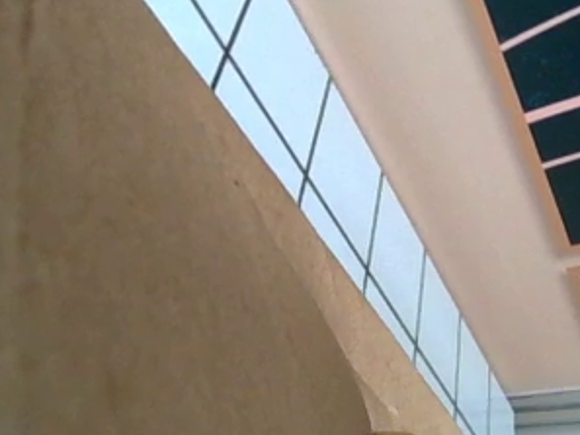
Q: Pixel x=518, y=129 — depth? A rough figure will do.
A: 60 centimetres.
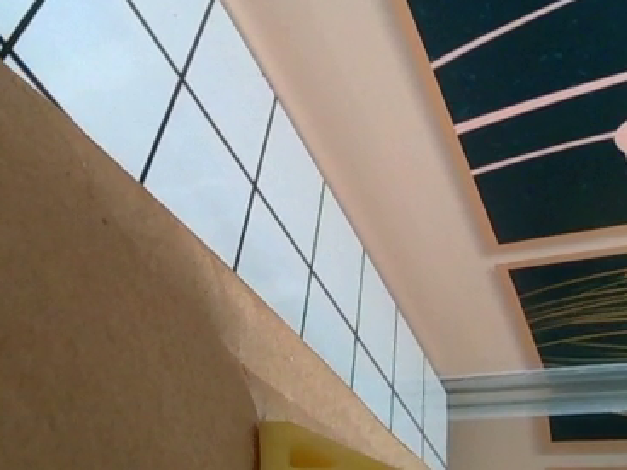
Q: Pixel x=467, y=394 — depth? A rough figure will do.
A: 91 centimetres.
